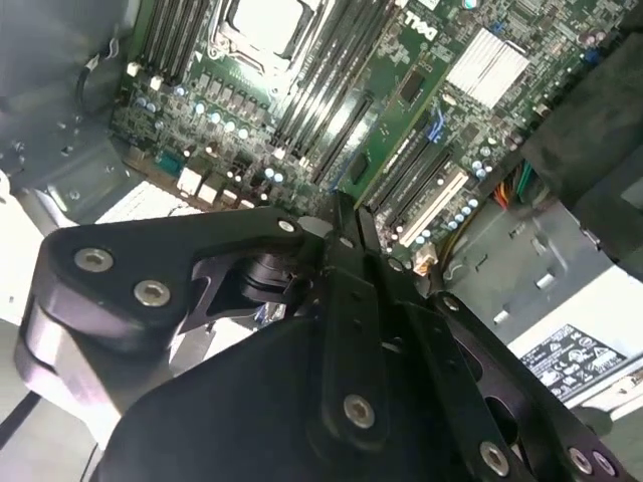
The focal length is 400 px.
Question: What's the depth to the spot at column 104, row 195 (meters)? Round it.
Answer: roughly 0.31 meters

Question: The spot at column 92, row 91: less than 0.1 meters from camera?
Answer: no

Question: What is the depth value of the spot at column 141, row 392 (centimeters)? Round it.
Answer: roughly 7 centimeters

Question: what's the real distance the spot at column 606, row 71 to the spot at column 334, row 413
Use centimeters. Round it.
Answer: roughly 30 centimeters

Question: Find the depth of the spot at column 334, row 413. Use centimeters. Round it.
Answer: roughly 6 centimeters

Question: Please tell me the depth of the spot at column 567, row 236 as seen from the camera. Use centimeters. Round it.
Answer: roughly 25 centimeters

